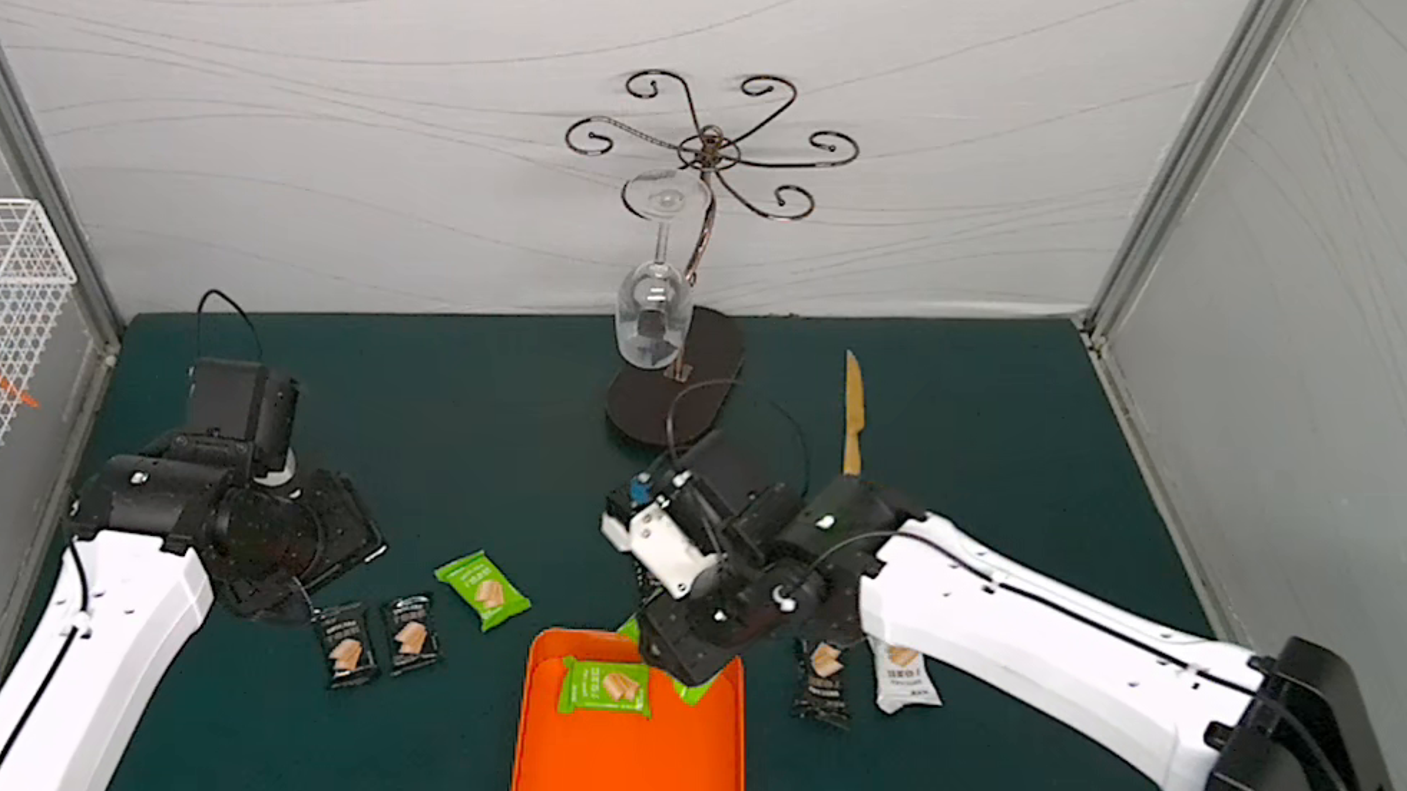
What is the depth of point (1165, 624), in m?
0.500
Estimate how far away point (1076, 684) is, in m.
0.493
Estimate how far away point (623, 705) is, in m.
0.918
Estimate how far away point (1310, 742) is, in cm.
48.5
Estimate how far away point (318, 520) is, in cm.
72.4
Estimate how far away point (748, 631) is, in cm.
68.8
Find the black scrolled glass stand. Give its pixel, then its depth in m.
(674, 407), 1.162 m
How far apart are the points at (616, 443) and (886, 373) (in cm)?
32.6
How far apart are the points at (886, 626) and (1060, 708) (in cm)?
9.5
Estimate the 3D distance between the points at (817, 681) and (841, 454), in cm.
27.2
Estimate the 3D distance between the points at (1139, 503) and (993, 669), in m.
0.684
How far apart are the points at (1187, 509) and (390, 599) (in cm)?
85.0
